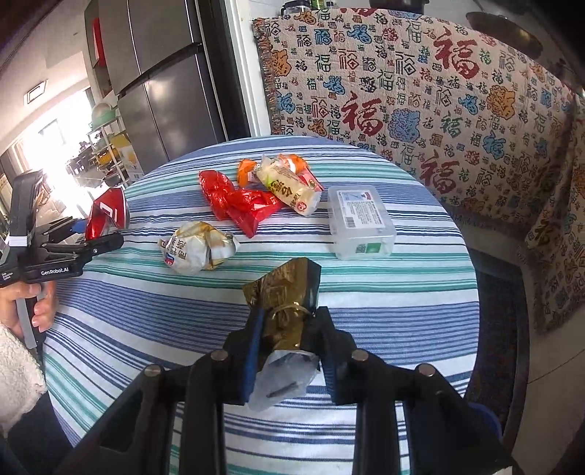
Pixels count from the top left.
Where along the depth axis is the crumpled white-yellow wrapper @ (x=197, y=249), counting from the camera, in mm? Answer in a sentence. The range from the camera to the crumpled white-yellow wrapper @ (x=197, y=249) is 211mm.
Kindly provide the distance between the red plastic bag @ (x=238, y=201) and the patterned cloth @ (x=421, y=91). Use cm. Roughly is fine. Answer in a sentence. The distance separating the red plastic bag @ (x=238, y=201) and the patterned cloth @ (x=421, y=91) is roughly 54cm.
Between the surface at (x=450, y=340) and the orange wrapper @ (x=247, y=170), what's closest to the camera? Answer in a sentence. Measured from the camera, the closer of the surface at (x=450, y=340) and the orange wrapper @ (x=247, y=170) is the surface at (x=450, y=340).
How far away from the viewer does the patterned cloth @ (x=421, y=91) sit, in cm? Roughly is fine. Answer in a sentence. The z-distance from the camera to the patterned cloth @ (x=421, y=91) is 38cm.
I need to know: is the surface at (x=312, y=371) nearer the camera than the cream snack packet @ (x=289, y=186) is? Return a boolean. true
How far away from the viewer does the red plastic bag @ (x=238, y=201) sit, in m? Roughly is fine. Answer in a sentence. In this image, the depth of the red plastic bag @ (x=238, y=201) is roughly 0.24m.
